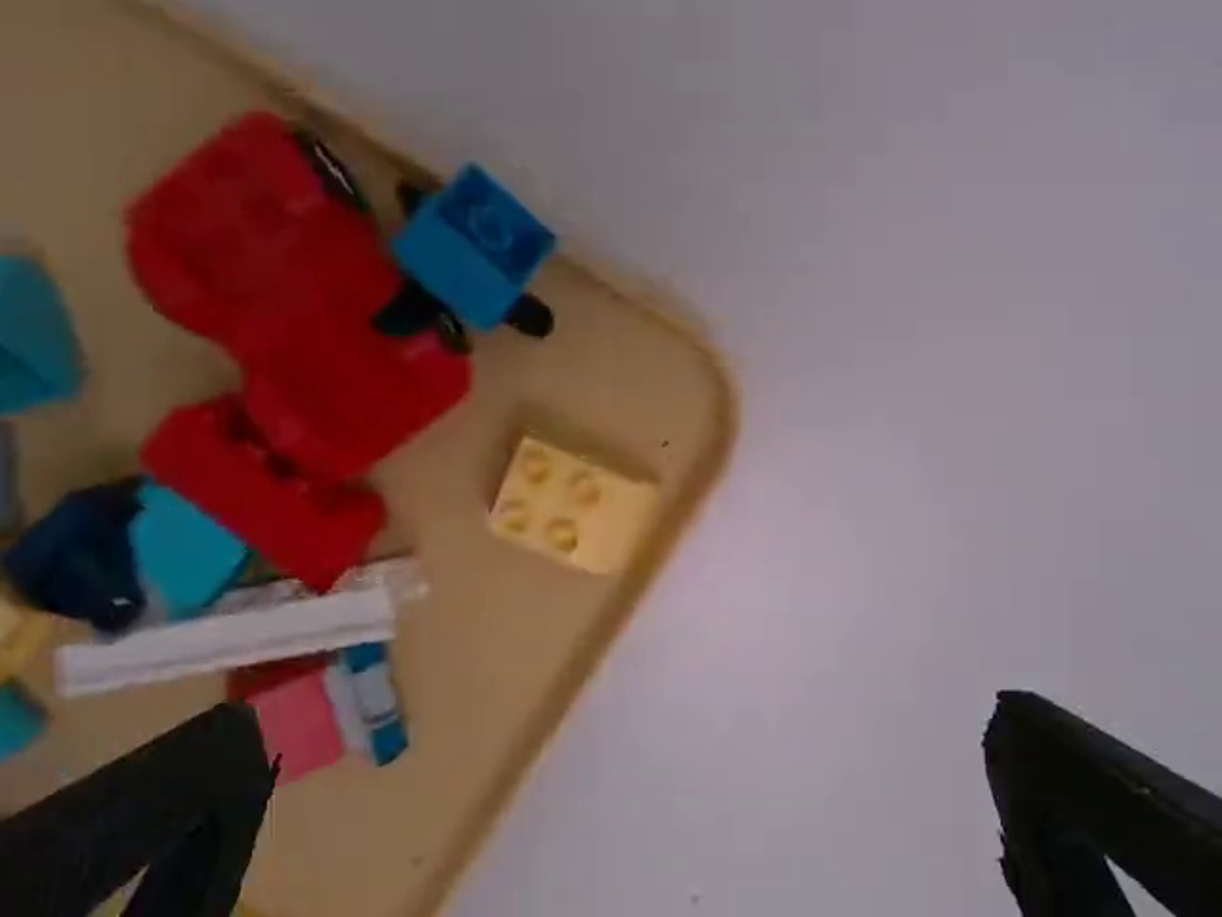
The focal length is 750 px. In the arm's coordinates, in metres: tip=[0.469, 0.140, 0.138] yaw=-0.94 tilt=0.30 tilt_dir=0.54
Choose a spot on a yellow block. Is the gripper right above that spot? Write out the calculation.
Yellow block: pixel (566, 507)
Where the gripper would land: (617, 511)
Gap right in the picture ≈ -0.016 m
Gap up in the picture ≈ 0.002 m
Picture right, in the arm's axes = (cos(yaw), sin(yaw)) = (cos(-0.94), sin(-0.94)) = (0.590, -0.808)
Picture up, in the arm's axes = (-sin(yaw), cos(yaw)) = (0.808, 0.590)
Move = gap right · picture right + gap up · picture up = -0.016 · (0.590, -0.808) + 0.002 · (0.808, 0.590) = (-0.008, 0.014) m
Goal = tip + move = (0.469, 0.140) + (-0.008, 0.014) = (0.461, 0.154) m
Distance to move = √((-0.008)² + 0.014²) = 0.016 m
Lined up (within 0.02 m)? 0.016 < 0.02, so yes
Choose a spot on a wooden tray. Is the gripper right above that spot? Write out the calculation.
Wooden tray: pixel (111, 94)
Where the gripper would land: (617, 511)
Gap right in the picture ≈ -0.143 m
Gap up in the picture ≈ 0.121 m
Picture right, in the arm's axes = (cos(yaw), sin(yaw)) = (cos(-0.94), sin(-0.94)) = (0.590, -0.808)
Picture up, in the arm's axes = (-sin(yaw), cos(yaw)) = (0.808, 0.590)
Move = gap right · picture right + gap up · picture up = -0.143 · (0.590, -0.808) + 0.121 · (0.808, 0.590) = (0.013, 0.187) m
Goal = tip + move = (0.469, 0.140) + (0.013, 0.187) = (0.482, 0.327) m
Distance to move = √(0.013² + 0.187²) = 0.187 m
Lined up (within 0.02 m)? 0.187 ≥ 0.02, so no
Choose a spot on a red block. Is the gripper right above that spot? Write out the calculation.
Red block: pixel (312, 526)
Where the gripper would land: (617, 511)
Gap right in the picture ≈ -0.087 m
Gap up in the picture ≈ -0.001 m
Picture right, in the arm's axes = (cos(yaw), sin(yaw)) = (cos(-0.94), sin(-0.94)) = (0.590, -0.808)
Picture up, in the arm's axes = (-sin(yaw), cos(yaw)) = (0.808, 0.590)
Move = gap right · picture right + gap up · picture up = -0.087 · (0.590, -0.808) + (-0.001) · (0.808, 0.590) = (-0.052, 0.070) m
Goal = tip + move = (0.469, 0.140) + (-0.052, 0.070) = (0.417, 0.210) m
Distance to move = √((-0.052)² + 0.070²) = 0.087 m
Lined up (within 0.02 m)? 0.087 ≥ 0.02, so no
